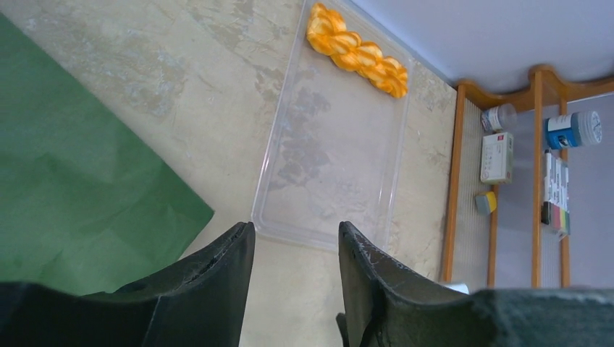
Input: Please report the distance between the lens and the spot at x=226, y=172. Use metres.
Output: About 0.386 metres.
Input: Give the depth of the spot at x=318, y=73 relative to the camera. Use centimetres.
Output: About 47.5 centimetres.
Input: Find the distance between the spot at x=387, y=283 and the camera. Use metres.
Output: About 0.080 metres.
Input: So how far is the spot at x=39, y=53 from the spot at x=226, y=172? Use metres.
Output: About 0.211 metres.
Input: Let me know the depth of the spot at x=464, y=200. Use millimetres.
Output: About 674 millimetres.
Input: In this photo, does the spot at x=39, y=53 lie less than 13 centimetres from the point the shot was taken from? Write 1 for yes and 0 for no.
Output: 0
